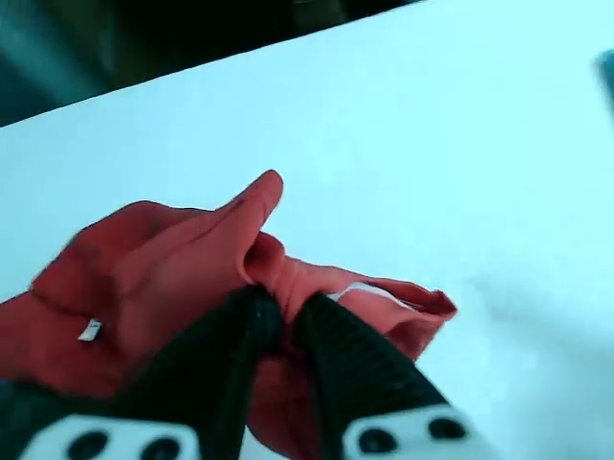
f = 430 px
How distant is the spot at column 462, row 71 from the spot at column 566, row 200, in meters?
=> Somewhere around 0.159 meters.
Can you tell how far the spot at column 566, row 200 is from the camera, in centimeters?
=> Around 36.0 centimeters.
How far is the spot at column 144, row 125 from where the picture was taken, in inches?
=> About 18.6 inches from the camera.
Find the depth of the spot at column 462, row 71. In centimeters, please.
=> About 42.6 centimeters from the camera.
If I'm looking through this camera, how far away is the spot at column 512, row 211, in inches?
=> I'd say 14.4 inches.
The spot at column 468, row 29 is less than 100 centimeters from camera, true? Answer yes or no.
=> yes
